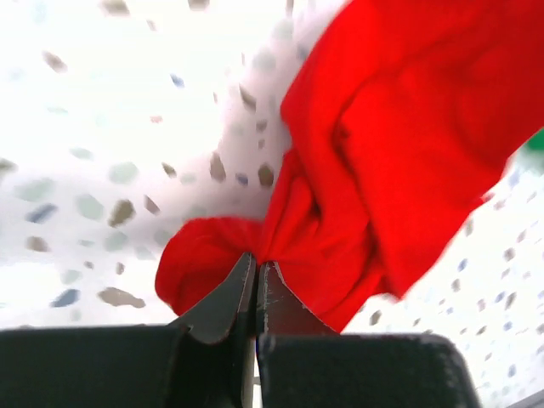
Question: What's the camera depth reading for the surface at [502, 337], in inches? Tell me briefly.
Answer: Close to 17.7 inches.

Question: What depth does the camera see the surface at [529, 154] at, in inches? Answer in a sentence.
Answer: It's roughly 17.2 inches from the lens.

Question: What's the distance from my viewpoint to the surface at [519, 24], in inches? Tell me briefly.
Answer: 10.2 inches.

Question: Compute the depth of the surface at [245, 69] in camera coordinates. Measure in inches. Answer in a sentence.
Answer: I'd say 10.0 inches.

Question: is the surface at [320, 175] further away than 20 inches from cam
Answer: no

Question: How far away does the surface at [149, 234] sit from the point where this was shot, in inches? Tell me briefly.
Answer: Estimated at 9.2 inches.

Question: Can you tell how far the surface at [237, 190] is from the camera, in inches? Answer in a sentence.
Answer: That's 10.3 inches.

